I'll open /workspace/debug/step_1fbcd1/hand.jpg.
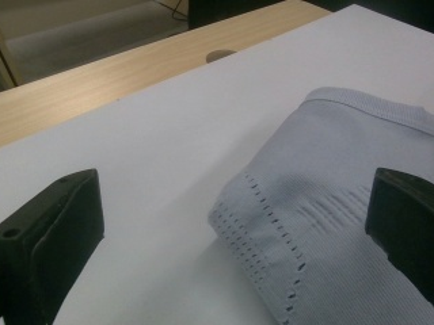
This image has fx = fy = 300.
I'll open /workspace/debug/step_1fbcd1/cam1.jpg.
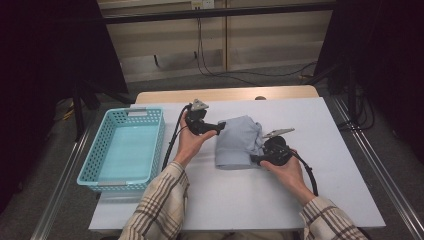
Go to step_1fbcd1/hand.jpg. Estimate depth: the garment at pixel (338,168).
0.14 meters
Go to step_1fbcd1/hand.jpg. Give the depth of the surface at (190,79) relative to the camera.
0.28 meters
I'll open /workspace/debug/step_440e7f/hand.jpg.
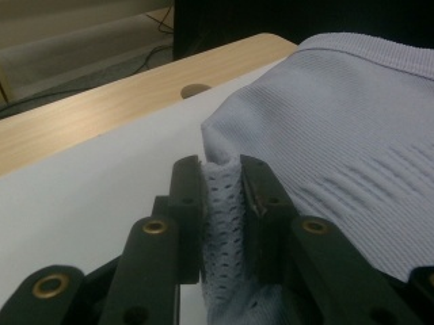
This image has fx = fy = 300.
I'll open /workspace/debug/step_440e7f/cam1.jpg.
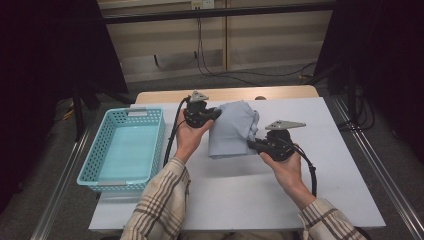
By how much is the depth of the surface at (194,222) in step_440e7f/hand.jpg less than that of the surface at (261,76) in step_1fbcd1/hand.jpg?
0.21 meters
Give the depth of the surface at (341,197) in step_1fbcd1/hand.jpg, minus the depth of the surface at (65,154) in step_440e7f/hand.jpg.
-0.12 meters
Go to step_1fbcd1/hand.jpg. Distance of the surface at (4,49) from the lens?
1.07 meters
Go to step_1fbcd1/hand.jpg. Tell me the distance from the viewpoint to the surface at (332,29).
0.38 meters
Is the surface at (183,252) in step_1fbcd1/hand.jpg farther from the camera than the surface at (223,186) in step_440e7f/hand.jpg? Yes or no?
yes
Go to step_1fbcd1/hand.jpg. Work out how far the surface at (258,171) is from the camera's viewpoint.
0.14 meters
